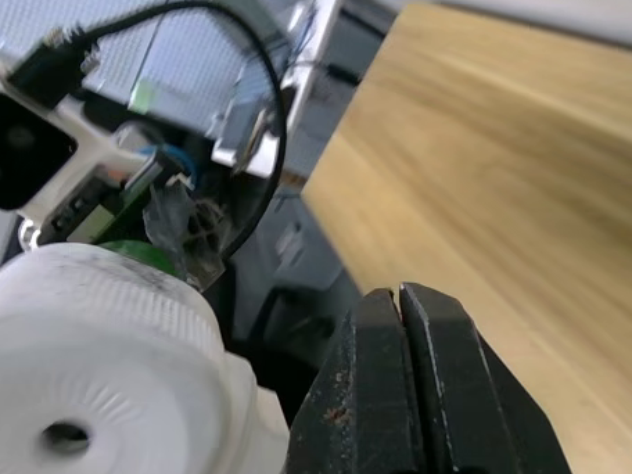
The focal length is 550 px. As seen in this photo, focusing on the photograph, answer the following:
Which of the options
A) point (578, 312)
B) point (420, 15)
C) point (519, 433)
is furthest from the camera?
point (420, 15)

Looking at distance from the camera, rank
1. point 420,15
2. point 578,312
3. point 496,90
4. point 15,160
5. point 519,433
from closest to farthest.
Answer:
point 519,433 → point 15,160 → point 578,312 → point 496,90 → point 420,15

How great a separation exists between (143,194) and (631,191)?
0.946 ft

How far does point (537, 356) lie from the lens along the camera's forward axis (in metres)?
0.346

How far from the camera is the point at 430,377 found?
0.068 metres

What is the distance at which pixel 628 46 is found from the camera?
1.252 feet

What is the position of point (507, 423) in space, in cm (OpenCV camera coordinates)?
(2.3, 2.2, 6.2)

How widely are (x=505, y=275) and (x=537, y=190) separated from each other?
6.8cm

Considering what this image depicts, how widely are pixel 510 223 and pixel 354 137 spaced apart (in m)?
0.340

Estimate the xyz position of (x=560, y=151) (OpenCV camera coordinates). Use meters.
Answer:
(0.181, -0.063, 0.387)

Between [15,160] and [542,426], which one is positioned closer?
[542,426]

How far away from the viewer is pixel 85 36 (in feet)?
0.654

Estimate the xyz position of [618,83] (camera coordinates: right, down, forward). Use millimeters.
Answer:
(210, -107, 359)

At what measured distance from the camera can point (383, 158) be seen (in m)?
0.614

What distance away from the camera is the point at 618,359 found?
11.82 inches

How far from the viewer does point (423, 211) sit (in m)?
0.507

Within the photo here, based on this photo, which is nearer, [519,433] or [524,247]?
[519,433]

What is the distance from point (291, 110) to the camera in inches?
39.90

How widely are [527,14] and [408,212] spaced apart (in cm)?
21.0

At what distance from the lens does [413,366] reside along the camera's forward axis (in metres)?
0.073

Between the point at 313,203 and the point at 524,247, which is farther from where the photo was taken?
the point at 313,203

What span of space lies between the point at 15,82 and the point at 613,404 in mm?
329

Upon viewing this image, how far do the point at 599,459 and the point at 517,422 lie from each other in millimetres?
283
